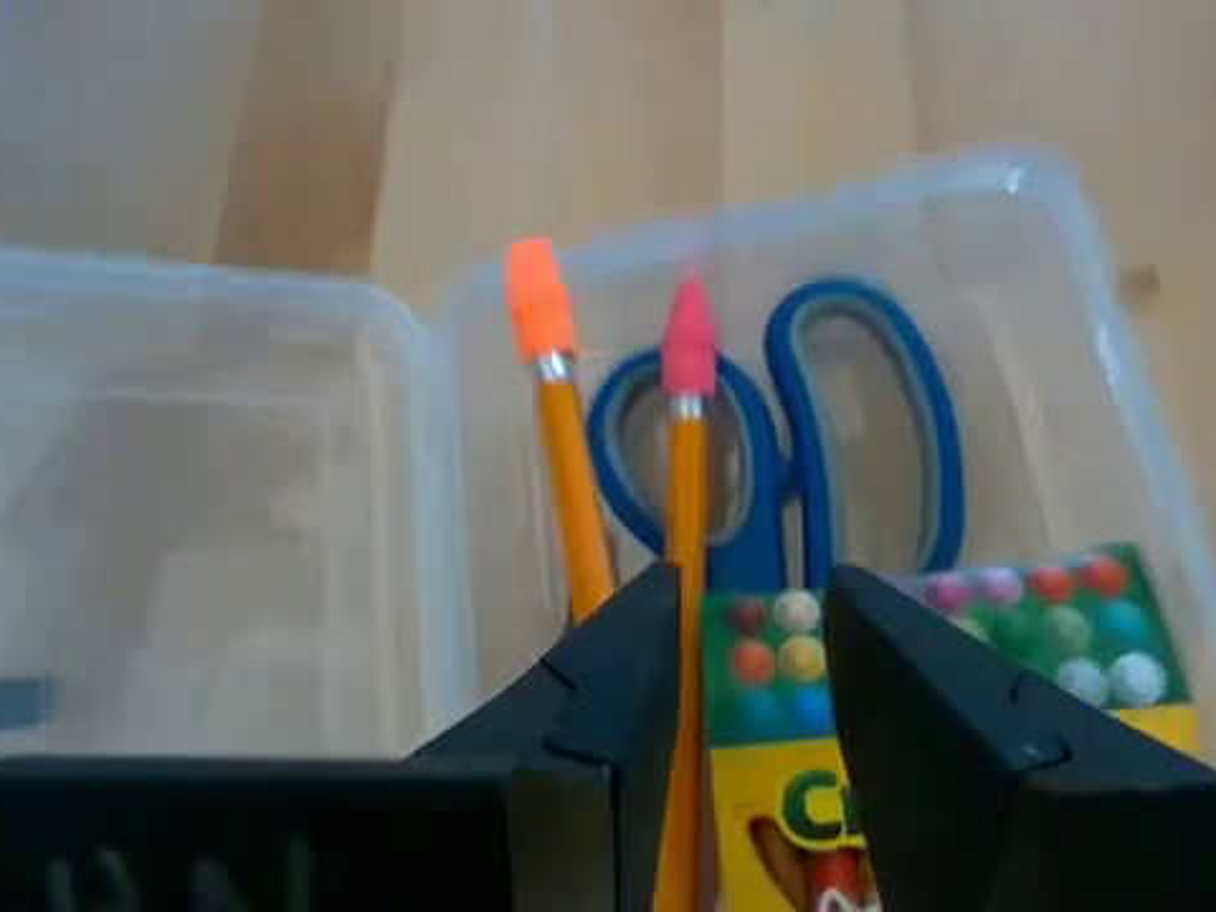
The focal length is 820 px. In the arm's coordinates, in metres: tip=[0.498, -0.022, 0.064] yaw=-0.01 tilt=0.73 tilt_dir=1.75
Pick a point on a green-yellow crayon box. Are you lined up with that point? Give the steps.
Green-yellow crayon box: pixel (781, 718)
Where the gripper would land, going straight down: (770, 639)
Offset right in the image ≈ 0.001 m
Offset up in the image ≈ -0.012 m
Image right, in the arm's axes = (cos(yaw), sin(yaw)) = (cos(-0.01), sin(-0.01)) = (1.000, -0.010)
Image up, in the arm's axes = (-sin(yaw), cos(yaw)) = (0.010, 1.000)
Move = offset right × image right + offset up × image up = 0.001 × (1.000, -0.010) + (-0.012) × (0.010, 1.000) = (0.001, -0.012) m
Goal = tip + move = (0.498, -0.022) + (0.001, -0.012) = (0.499, -0.034) m
Distance to move = √(0.001² + (-0.012)²) = 0.012 m
Lined up (within 0.02 m)? 0.012 < 0.02, so yes
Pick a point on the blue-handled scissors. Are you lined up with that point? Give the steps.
Blue-handled scissors: pixel (862, 434)
Where the gripper would land, going straight down: (770, 639)
Offset right in the image ≈ 0.019 m
Offset up in the image ≈ 0.050 m
Image right, in the arm's axes = (cos(yaw), sin(yaw)) = (cos(-0.01), sin(-0.01)) = (1.000, -0.010)
Image up, in the arm's axes = (-sin(yaw), cos(yaw)) = (0.010, 1.000)
Move = offset right × image right + offset up × image up = 0.019 × (1.000, -0.010) + 0.050 × (0.010, 1.000) = (0.019, 0.050) m
Goal = tip + move = (0.498, -0.022) + (0.019, 0.050) = (0.517, 0.028) m
Distance to move = √(0.019² + 0.050²) = 0.053 m
Lined up (within 0.02 m)? 0.053 ≥ 0.02, so no
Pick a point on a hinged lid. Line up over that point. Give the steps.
Hinged lid: pixel (117, 482)
Where the gripper would land, going straight down: (770, 639)
Offset right in the image ≈ -0.173 m
Offset up in the image ≈ 0.051 m
Image right, in the arm's axes = (cos(yaw), sin(yaw)) = (cos(-0.01), sin(-0.01)) = (1.000, -0.010)
Image up, in the arm's axes = (-sin(yaw), cos(yaw)) = (0.010, 1.000)
Move = offset right × image right + offset up × image up = -0.173 × (1.000, -0.010) + 0.051 × (0.010, 1.000) = (-0.172, 0.053) m
Goal = tip + move = (0.498, -0.022) + (-0.172, 0.053) = (0.326, 0.031) m
Distance to move = √((-0.172)² + 0.053²) = 0.180 m
Lined up already (within 0.02 m)? 0.180 ≥ 0.02, so no
